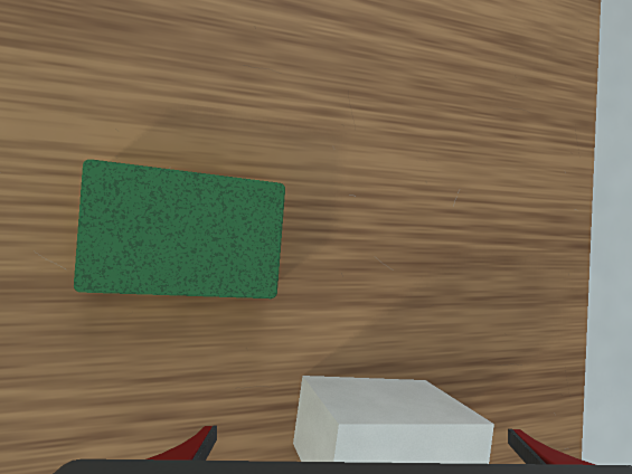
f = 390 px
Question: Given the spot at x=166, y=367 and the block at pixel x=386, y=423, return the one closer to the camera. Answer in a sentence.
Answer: Comparing the spot at x=166, y=367 and the block at pixel x=386, y=423, the smaller distance from the camera belongs to the block at pixel x=386, y=423.

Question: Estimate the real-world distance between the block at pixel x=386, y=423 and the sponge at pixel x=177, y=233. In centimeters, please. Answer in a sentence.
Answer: Going straight from the block at pixel x=386, y=423 to the sponge at pixel x=177, y=233 covers 15.0 centimeters.

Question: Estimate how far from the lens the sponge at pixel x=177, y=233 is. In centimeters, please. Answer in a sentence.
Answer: The camera sees the sponge at pixel x=177, y=233 at a depth of 21.3 centimeters.

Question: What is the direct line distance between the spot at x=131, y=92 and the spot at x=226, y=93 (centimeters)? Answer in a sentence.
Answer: As the crow flies, the spot at x=131, y=92 to the spot at x=226, y=93 is 5.4 centimeters.

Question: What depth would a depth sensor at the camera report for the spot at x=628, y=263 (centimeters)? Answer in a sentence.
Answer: Seen from the camera, the spot at x=628, y=263 lies at a depth of 125.6 centimeters.

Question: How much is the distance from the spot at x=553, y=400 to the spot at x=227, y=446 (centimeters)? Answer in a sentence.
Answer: Going straight from the spot at x=553, y=400 to the spot at x=227, y=446 covers 26.9 centimeters.

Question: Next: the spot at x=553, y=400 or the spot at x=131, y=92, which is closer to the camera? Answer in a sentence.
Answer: Of the spot at x=553, y=400 and the spot at x=131, y=92, the one in front from the camera's view is the spot at x=131, y=92.

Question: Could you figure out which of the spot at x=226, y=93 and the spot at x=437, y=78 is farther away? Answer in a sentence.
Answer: Between the spot at x=226, y=93 and the spot at x=437, y=78, the one lying at greater depth is the spot at x=437, y=78.

